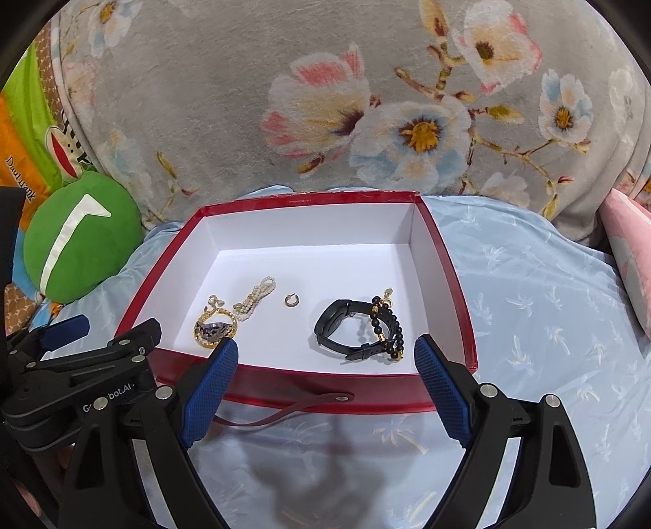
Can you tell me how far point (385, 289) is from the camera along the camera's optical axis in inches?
12.45

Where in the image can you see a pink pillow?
[630,260]

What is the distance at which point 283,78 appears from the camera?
282 mm

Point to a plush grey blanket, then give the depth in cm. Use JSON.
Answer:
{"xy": [325, 101], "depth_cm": 31.4}

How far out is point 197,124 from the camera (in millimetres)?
337

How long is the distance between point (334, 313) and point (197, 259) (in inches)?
9.17

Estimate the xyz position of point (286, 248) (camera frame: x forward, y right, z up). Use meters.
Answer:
(0.390, -0.064, 0.039)

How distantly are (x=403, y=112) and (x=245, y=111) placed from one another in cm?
24.9

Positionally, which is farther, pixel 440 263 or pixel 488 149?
pixel 488 149

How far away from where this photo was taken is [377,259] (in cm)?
35.4

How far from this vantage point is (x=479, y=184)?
0.408 meters

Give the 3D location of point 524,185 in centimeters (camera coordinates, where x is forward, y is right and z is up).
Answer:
(37.3, 40.1, 17.8)

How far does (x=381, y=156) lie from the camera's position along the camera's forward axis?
390mm

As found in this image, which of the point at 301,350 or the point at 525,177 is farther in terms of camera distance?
the point at 525,177

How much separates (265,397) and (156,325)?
11.8cm

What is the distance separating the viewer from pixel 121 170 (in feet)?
1.309

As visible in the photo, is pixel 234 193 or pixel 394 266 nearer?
pixel 394 266

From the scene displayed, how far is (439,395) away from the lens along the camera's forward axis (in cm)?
8.1

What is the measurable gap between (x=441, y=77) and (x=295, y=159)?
283 mm

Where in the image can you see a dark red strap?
(284, 412)
